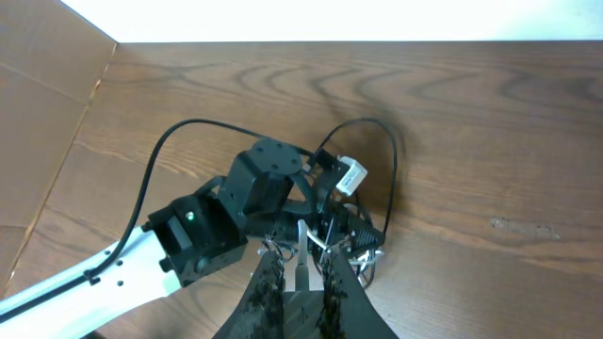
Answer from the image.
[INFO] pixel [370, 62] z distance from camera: 59.5 cm.
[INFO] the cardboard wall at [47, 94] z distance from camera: 82.7 cm.
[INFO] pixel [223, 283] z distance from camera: 58.1 cm.
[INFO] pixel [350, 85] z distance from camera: 59.8 cm.
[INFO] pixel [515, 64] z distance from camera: 49.4 cm.
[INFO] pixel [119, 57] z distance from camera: 93.0 cm.
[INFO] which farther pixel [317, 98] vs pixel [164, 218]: Pixel [317, 98].
